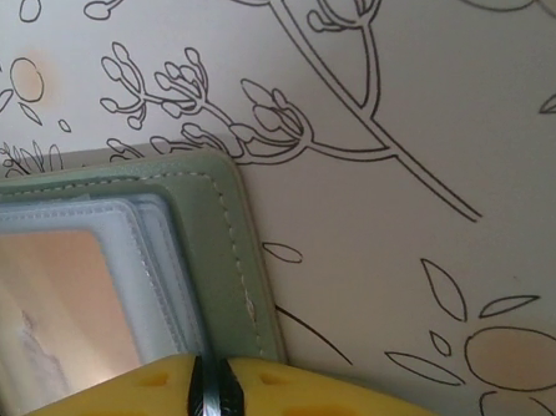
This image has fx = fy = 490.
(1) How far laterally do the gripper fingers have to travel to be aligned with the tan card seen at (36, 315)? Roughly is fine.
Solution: 4 cm to the left.
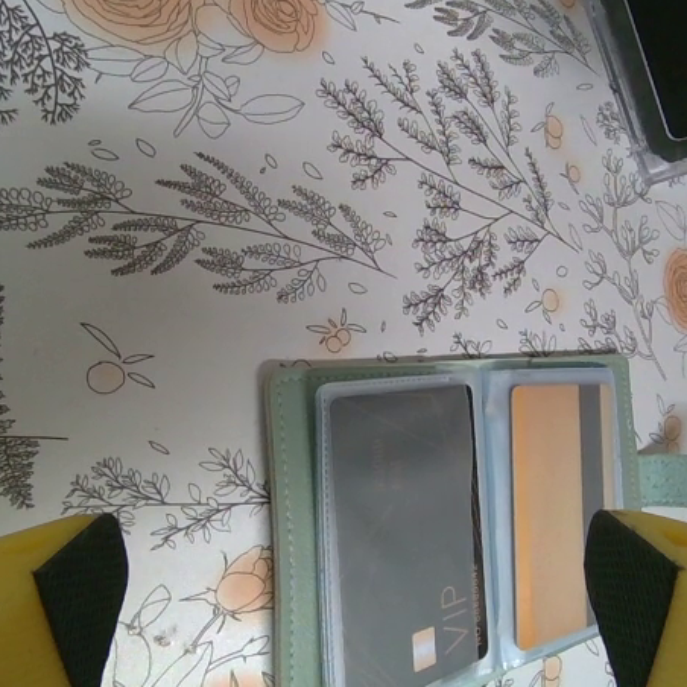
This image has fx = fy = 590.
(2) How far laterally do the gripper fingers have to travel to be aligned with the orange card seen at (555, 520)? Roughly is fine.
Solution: 7 cm to the right.
